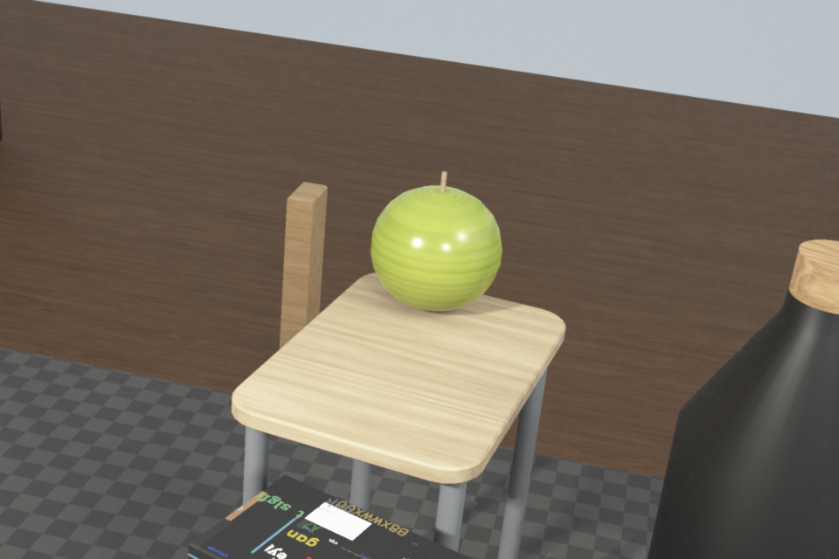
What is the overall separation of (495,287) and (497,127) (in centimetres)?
130.0

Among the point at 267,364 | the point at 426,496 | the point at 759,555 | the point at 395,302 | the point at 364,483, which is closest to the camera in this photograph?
the point at 759,555

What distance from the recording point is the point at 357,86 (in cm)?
423.4

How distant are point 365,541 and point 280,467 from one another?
0.391 meters

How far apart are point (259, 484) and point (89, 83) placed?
3.676 m

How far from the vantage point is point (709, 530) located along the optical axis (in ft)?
1.423

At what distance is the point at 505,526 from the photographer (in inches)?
25.06

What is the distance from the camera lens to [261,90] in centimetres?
407.8

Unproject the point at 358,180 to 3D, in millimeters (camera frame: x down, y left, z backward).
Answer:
(-281, 172, -3342)

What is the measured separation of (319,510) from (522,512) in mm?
211

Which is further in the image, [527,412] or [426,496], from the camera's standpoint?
[426,496]

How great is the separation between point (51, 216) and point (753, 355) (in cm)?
268.0

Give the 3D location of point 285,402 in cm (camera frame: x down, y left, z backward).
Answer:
(5.2, 5.6, -49.7)

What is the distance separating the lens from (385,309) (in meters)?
0.586

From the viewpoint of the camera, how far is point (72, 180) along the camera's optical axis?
123.35 inches

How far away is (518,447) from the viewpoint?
61.5cm

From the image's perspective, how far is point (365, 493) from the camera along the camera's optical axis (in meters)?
0.665

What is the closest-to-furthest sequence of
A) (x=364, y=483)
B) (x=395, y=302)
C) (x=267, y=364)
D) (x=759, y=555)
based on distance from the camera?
1. (x=759, y=555)
2. (x=267, y=364)
3. (x=395, y=302)
4. (x=364, y=483)

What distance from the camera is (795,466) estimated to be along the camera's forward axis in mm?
413

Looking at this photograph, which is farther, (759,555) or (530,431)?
(530,431)

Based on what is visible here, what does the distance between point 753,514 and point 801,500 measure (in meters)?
0.018

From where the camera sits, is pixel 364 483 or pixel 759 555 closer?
pixel 759 555

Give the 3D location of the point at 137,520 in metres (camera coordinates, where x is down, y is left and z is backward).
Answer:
(0.152, 0.178, -0.746)
